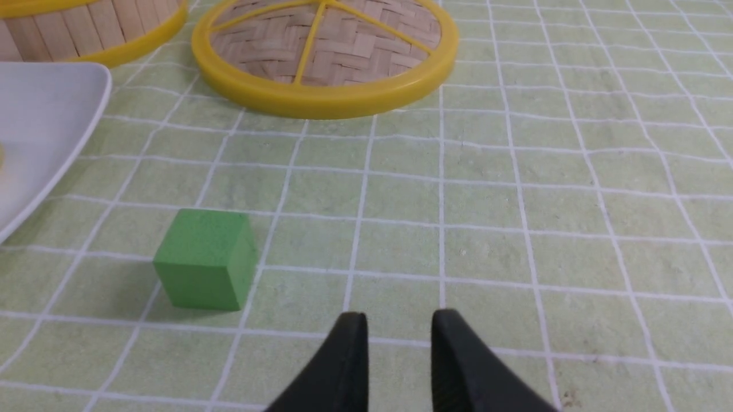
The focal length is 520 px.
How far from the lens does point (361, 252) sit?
28.7 centimetres

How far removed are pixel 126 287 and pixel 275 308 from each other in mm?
78

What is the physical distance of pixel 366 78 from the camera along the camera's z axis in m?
0.384

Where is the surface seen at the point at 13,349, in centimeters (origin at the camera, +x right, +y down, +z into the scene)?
(-16.8, 6.2, 24.0)

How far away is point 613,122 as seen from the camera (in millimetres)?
378

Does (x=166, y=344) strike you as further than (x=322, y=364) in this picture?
Yes

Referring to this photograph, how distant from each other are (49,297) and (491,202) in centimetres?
24.6

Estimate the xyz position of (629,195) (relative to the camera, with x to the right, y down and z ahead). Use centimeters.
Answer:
(15.6, -1.3, 32.4)

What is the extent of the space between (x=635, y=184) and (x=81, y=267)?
328mm

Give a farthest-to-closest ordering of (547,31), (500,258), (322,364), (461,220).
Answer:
(547,31), (461,220), (500,258), (322,364)

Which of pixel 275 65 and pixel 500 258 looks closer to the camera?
pixel 500 258

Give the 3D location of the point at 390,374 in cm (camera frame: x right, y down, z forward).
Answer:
(0.6, 7.2, 23.5)

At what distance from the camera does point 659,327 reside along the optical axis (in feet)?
0.839

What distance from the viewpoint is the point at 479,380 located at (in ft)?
0.276

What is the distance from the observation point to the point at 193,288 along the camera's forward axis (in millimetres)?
246

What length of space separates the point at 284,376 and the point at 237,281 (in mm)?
51

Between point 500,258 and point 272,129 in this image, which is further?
point 272,129

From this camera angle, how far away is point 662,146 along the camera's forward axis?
359 millimetres

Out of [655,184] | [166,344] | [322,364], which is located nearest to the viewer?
[322,364]

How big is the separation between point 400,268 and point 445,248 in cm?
3.0

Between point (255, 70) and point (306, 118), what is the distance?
0.182 ft

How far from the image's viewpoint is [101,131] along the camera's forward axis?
14.06 inches

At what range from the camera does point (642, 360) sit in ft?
0.795
